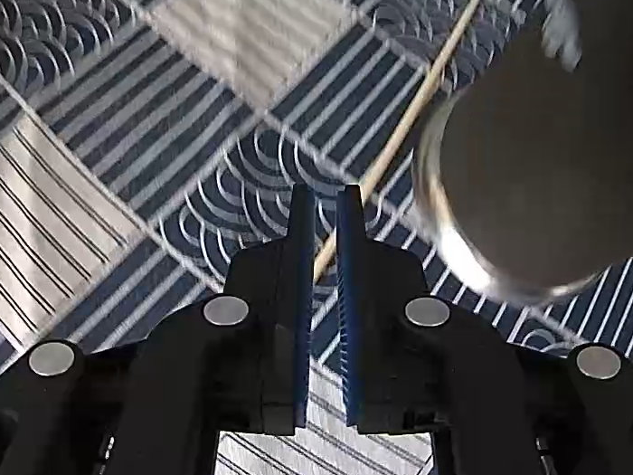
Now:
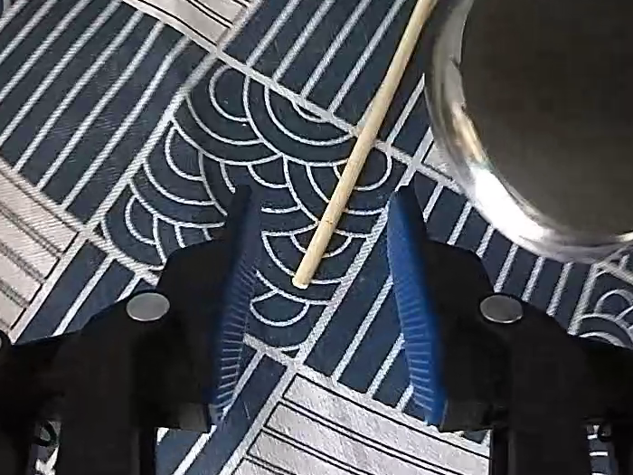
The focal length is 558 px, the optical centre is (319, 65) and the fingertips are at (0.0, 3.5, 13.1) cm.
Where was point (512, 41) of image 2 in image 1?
[479, 135]
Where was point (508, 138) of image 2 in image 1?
[469, 205]
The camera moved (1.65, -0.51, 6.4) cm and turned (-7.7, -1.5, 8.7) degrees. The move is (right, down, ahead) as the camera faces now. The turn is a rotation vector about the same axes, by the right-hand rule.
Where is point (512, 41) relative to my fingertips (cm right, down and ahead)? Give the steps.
Match in image 1: (479, 135)
Lens distortion: small
With the camera's turn undone = (479, 135) rotated by (7.7, 1.5, -8.7) degrees = (497, 34)
Shift in x = 497 - 512 = -15 px
Pixels from centre = 497 - 319 = 178 px
Depth = (focal length * move right - pixels from centre * move ahead) / shift = (558 * 1.65 - 178 * 6.4) / (-15) = (920.7 - 1139.2) / (-15) = -218.5 / (-15) = 14.6 cm
Right of the camera ~ 5.3 cm
Down from the camera ~ -0.7 cm
Offset = (right, down, depth) - fingertips = (5.3, -0.7, 14.6) - (0.0, 3.5, 13.1) = (5.3, -4.2, 1.5) cm
Is that point where the fingertips would close? no
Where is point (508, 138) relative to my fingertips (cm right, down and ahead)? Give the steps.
Match in image 1: (469, 205)
Lens distortion: small
With the camera's turn undone = (469, 205) rotated by (7.7, 1.5, -8.7) degrees = (495, 104)
Shift in y = 104 - 138 = -34 px
Pixels from centre = 104 - 65 = 39 px
Depth = (focal length * move down - pixels from centre * move ahead) / shift = (558 * (-0.51) - 39 * 6.4) / (-34) = (-284.58 - 249.6) / (-34) = -534.18 / (-34) = 15.7 cm
Right of the camera ~ 5.6 cm
Down from the camera ~ 2.2 cm
Offset = (right, down, depth) - fingertips = (5.6, 2.2, 15.7) - (0.0, 3.5, 13.1) = (5.6, -1.3, 2.6) cm
Is that point where the fingertips would close? no
